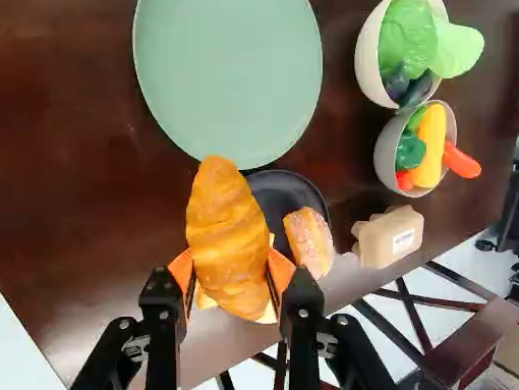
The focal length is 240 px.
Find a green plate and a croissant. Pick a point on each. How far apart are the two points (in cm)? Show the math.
Green plate: at (228, 47), depth ≈ 30.6 cm
Croissant: at (226, 222), depth ≈ 16.6 cm
Difference in the image plane ≈ 22.1 cm
Depth difference = 30.6 - 16.6 = 14.0 cm
Distance = √(difference in the image plane² + depth difference²) = √(22.1² + 14.0²) = 26.2 cm
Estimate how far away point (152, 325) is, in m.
0.121
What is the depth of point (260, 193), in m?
0.384
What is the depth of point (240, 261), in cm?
16.6
